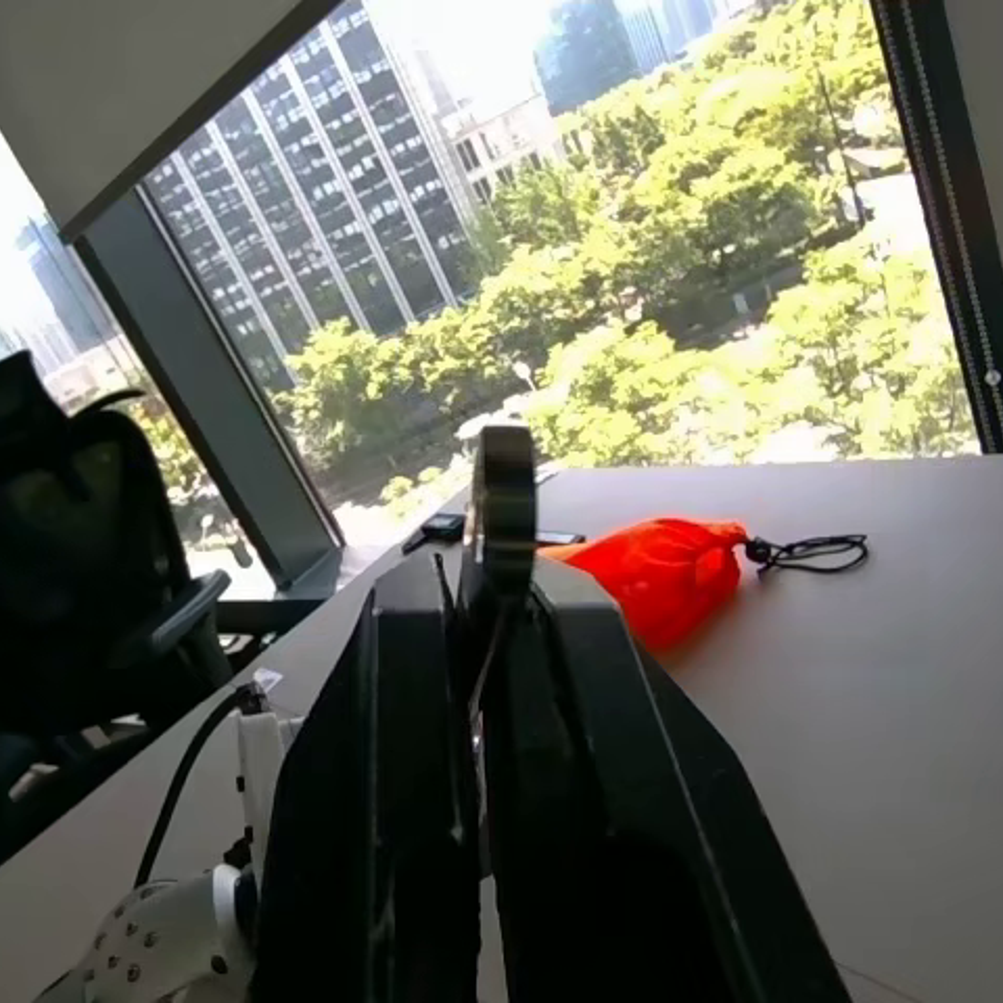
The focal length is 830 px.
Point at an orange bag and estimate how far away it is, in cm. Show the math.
Position in the image: (671, 569)
Edge pixels: (640, 525), (672, 644)
Size in the image = √((672 − 640)² + (644 − 525)²) = 123 px
True size ≈ 7.9 cm
Depth = focal length × true size / size in the image = 830 × 7.9 / 123 = 53.3 cm
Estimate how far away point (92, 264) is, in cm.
140.5
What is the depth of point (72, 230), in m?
1.165
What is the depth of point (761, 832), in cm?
6.2
